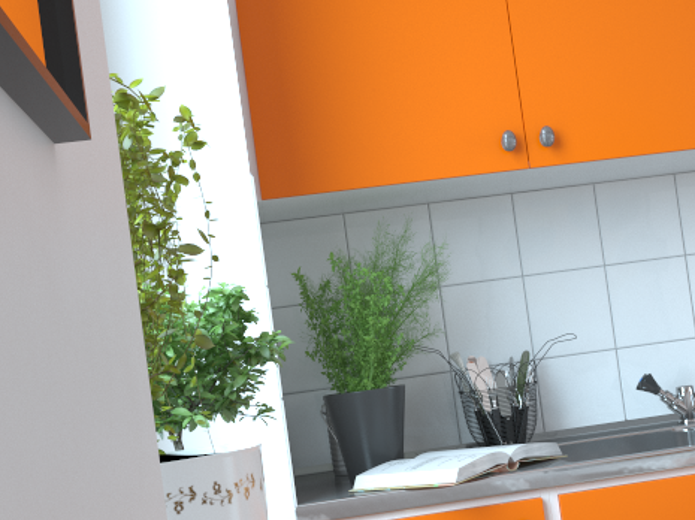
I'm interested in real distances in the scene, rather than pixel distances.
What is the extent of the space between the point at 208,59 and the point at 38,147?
5.53 ft

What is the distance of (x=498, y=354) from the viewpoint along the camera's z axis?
2882mm

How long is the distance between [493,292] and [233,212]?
34.1 inches

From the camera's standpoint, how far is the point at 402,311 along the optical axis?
2678mm

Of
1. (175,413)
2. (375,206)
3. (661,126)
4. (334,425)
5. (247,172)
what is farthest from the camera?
(375,206)

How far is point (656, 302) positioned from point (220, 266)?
1147 mm

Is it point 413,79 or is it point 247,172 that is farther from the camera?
point 413,79

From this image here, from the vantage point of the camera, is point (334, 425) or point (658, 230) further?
point (658, 230)

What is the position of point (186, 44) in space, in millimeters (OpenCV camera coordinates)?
(-263, -354, 2230)

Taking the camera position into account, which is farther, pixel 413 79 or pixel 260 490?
pixel 413 79

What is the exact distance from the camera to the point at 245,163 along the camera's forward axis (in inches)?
87.3

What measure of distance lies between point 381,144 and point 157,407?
1.15 metres

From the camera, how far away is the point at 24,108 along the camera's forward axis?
21.4 inches

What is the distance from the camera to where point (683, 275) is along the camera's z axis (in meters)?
2.92

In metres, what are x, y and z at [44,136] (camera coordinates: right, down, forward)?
(-0.13, -0.05, 0.59)

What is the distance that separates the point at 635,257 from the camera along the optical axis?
9.57ft

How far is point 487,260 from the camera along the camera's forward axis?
114 inches

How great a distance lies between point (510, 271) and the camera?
114 inches

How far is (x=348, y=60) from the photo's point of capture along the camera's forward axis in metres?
2.56

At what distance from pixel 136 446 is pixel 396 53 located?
6.12 ft

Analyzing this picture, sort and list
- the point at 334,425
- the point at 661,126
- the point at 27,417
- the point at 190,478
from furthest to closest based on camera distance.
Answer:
the point at 661,126 > the point at 334,425 > the point at 190,478 > the point at 27,417

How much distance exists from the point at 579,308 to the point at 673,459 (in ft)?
2.41

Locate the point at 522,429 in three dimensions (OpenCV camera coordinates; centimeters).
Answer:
(36, 35, 273)
